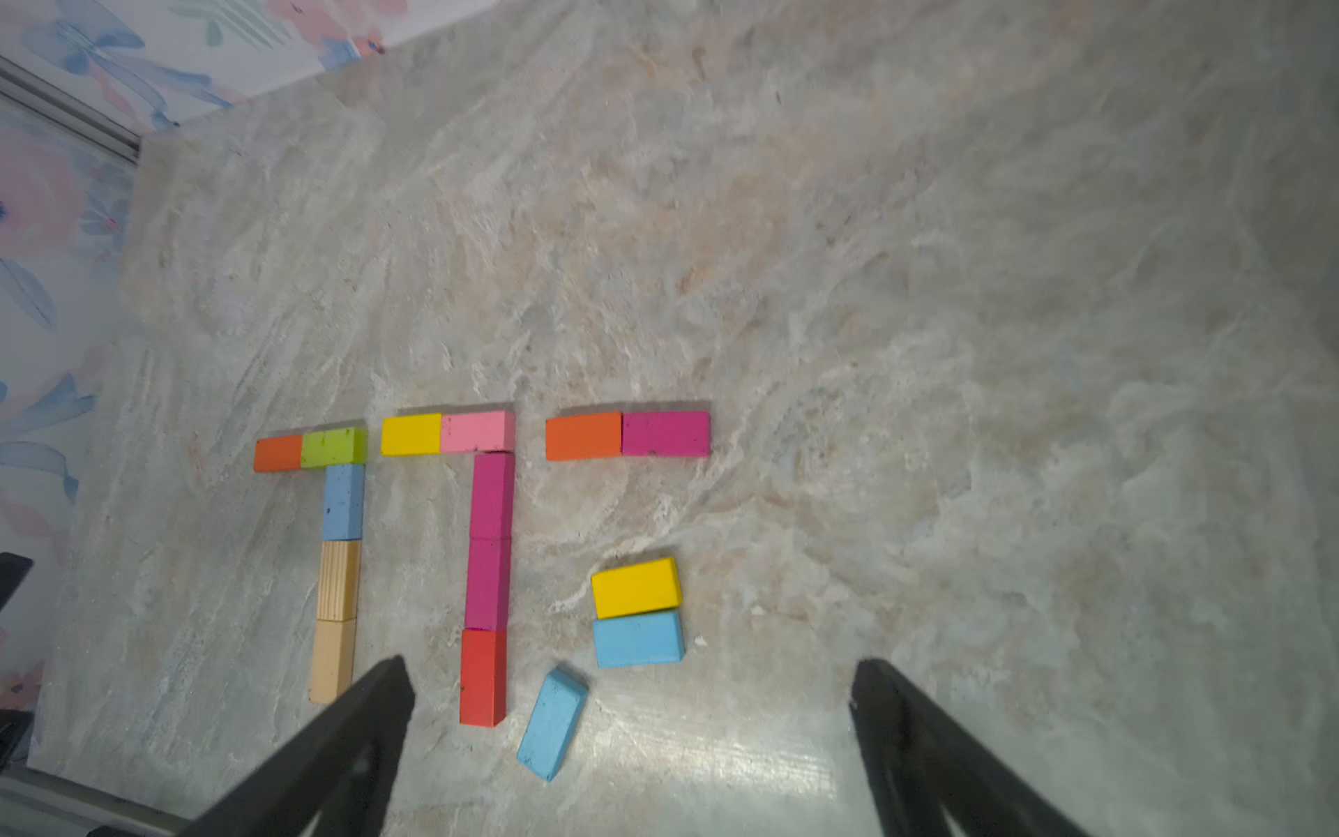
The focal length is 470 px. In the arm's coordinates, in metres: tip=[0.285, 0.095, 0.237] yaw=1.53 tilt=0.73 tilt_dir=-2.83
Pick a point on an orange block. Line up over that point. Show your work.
Orange block: pixel (579, 437)
Where the gripper would land: (745, 575)
Offset right in the picture: about -0.115 m
Offset up in the picture: about 0.087 m
Picture right, in the arm's axes = (cos(yaw), sin(yaw)) = (cos(1.53), sin(1.53)) = (0.041, 0.999)
Picture up, in the arm's axes = (-sin(yaw), cos(yaw)) = (-0.999, 0.041)
Move = offset right * picture right + offset up * picture up = -0.115 * (0.041, 0.999) + 0.087 * (-0.999, 0.041) = (-0.092, -0.111) m
Target = tip + move = (0.285, 0.095) + (-0.092, -0.111) = (0.193, -0.016) m
Distance to move = sqrt((-0.092)^2 + (-0.111)^2) = 0.144 m
Lined up already (within 0.02 m)? 0.144 >= 0.02, so no
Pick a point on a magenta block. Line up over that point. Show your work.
Magenta block: pixel (657, 434)
Where the gripper would land: (745, 575)
Offset right in the picture: about -0.056 m
Offset up in the picture: about 0.087 m
Picture right, in the arm's axes = (cos(yaw), sin(yaw)) = (cos(1.53), sin(1.53)) = (0.041, 0.999)
Picture up, in the arm's axes = (-sin(yaw), cos(yaw)) = (-0.999, 0.041)
Move = offset right * picture right + offset up * picture up = -0.056 * (0.041, 0.999) + 0.087 * (-0.999, 0.041) = (-0.089, -0.052) m
Target = tip + move = (0.285, 0.095) + (-0.089, -0.052) = (0.196, 0.043) m
Distance to move = sqrt((-0.089)^2 + (-0.052)^2) = 0.103 m
Lined up already (within 0.02 m)? 0.103 >= 0.02, so no
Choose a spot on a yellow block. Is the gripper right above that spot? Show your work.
Yellow block: pixel (639, 588)
Where the gripper would land: (745, 575)
Offset right in the picture: about -0.069 m
Offset up in the picture: about -0.009 m
Picture right, in the arm's axes = (cos(yaw), sin(yaw)) = (cos(1.53), sin(1.53)) = (0.041, 0.999)
Picture up, in the arm's axes = (-sin(yaw), cos(yaw)) = (-0.999, 0.041)
Move = offset right * picture right + offset up * picture up = -0.069 * (0.041, 0.999) + (-0.009) * (-0.999, 0.041) = (0.006, -0.069) m
Target = tip + move = (0.285, 0.095) + (0.006, -0.069) = (0.291, 0.026) m
Distance to move = sqrt(0.006^2 + (-0.069)^2) = 0.069 m
Lined up (within 0.02 m)? 0.069 >= 0.02, so no
